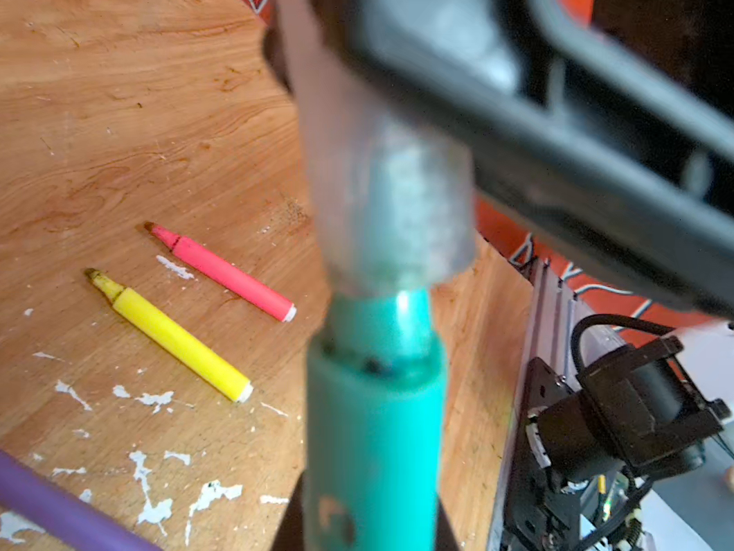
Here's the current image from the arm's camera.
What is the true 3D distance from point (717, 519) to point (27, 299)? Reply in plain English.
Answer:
713 mm
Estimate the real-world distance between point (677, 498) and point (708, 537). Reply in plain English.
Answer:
approx 42 mm
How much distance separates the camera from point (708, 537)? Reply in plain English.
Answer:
543 mm, roughly.
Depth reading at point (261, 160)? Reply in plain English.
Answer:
Approximately 448 mm.
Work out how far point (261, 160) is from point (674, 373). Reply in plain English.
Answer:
Just about 383 mm.
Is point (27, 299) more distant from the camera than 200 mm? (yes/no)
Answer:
Yes.
